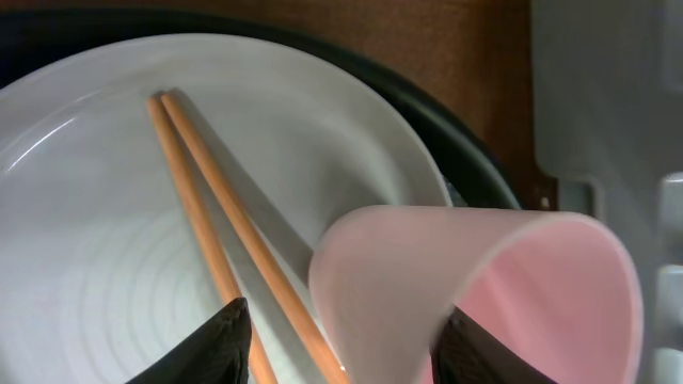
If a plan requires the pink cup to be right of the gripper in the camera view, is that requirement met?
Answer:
Yes
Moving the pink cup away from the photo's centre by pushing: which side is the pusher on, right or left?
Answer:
Left
